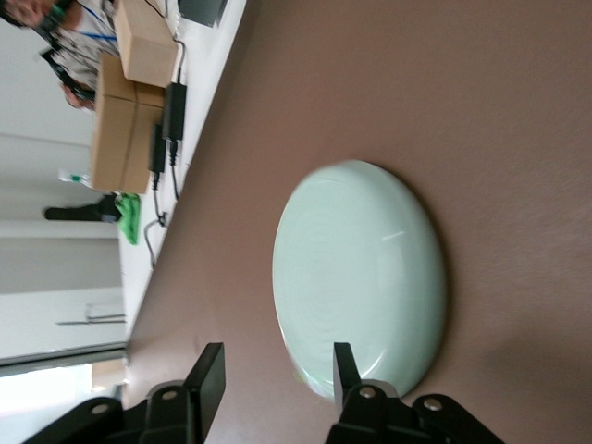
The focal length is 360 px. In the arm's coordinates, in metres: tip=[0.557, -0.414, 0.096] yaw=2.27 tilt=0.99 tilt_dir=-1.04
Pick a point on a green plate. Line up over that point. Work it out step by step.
Green plate: at (357, 277)
Where the gripper would land: (397, 334)
Offset right in the image ≈ -0.033 m
Offset up in the image ≈ 0.030 m
Image right, in the arm's axes = (cos(yaw), sin(yaw)) = (cos(2.27), sin(2.27)) = (-0.644, 0.765)
Image up, in the arm's axes = (-sin(yaw), cos(yaw)) = (-0.765, -0.644)
Move = offset right × image right + offset up × image up = -0.033 × (-0.644, 0.765) + 0.030 × (-0.765, -0.644) = (-0.002, -0.045) m
Goal = tip + move = (0.557, -0.414) + (-0.002, -0.045) = (0.555, -0.459) m
Distance to move = √((-0.002)² + (-0.045)²) = 0.045 m
Lined up before moving (within 0.02 m)? 0.045 ≥ 0.02, so no
